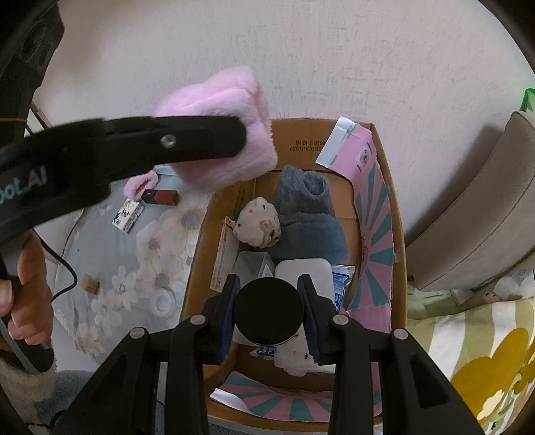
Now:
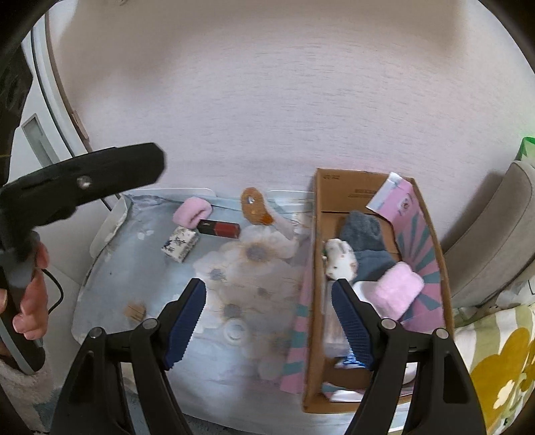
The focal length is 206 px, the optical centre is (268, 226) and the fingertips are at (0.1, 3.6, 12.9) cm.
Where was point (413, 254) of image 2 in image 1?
[369, 221]
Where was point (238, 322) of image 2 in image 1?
[166, 293]
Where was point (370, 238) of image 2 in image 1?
[305, 197]
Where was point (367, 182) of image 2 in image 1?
[311, 130]
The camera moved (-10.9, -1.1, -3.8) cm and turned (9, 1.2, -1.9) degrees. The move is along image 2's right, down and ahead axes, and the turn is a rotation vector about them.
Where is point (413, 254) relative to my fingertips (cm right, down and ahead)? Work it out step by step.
In image 1: (369, 221)
Lens distortion: too large to triangulate
Estimated depth ≈ 25.5 cm
Right of the camera ≈ 22.1 cm
Down from the camera ≈ 4.2 cm
From the fingertips = (right, down, depth) − fingertips = (22.1, 4.2, 25.5) − (0.1, 3.6, 12.9) = (22.0, 0.6, 12.6) cm
Would closing now pinch that exact spot? no
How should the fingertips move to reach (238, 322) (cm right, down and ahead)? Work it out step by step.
In image 1: (166, 293)
Lens distortion: too large to triangulate
Estimated depth ≈ 27.0 cm
Right of the camera ≈ -4.3 cm
Down from the camera ≈ 13.7 cm
From the fingertips = (right, down, depth) − fingertips = (-4.3, 13.7, 27.0) − (0.1, 3.6, 12.9) = (-4.4, 10.1, 14.1) cm
Would closing now pinch that exact spot? no
